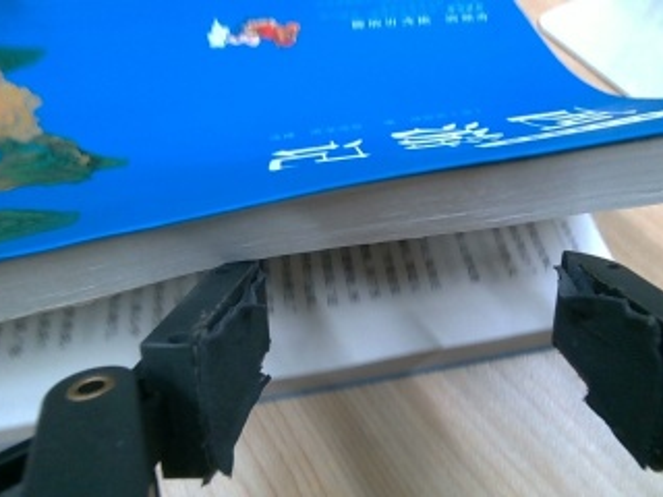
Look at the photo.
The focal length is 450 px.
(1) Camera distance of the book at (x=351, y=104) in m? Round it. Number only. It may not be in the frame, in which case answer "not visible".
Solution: 0.17
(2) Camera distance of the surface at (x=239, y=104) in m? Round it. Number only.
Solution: 0.17
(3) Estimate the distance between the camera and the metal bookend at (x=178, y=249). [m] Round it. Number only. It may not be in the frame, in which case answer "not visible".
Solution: not visible
